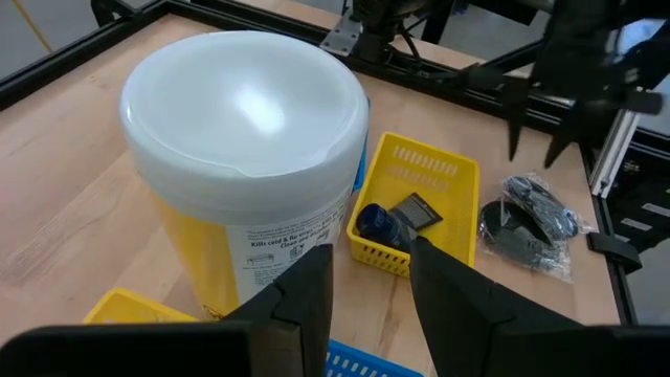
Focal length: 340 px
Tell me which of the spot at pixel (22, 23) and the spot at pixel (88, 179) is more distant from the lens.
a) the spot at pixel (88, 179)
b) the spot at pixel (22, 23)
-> b
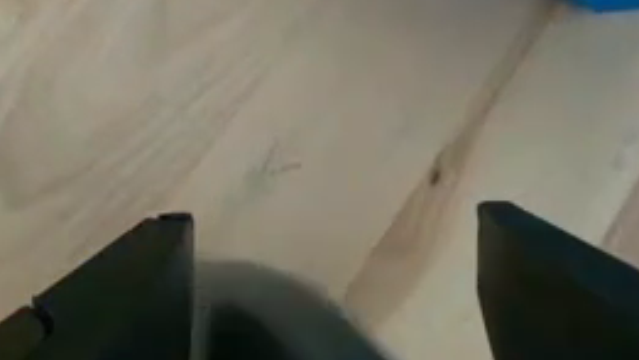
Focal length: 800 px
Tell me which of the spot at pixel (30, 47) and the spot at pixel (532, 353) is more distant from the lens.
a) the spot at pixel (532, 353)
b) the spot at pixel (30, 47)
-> b
